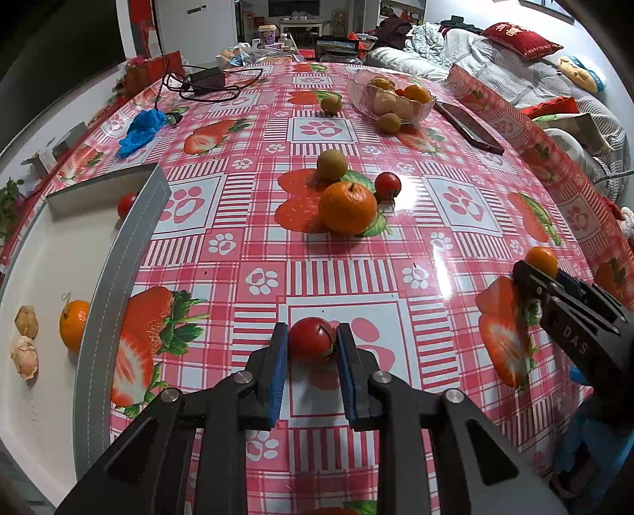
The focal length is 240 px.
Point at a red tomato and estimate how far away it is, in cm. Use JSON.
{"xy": [310, 344], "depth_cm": 10.7}
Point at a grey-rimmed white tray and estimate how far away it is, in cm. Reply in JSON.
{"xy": [119, 277], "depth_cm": 12.1}
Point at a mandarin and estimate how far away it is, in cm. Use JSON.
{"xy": [348, 207], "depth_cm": 14.3}
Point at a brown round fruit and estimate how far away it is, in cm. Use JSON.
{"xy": [332, 164], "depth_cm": 17.9}
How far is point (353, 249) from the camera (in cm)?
15.8
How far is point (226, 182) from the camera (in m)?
0.19
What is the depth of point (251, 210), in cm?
17.4
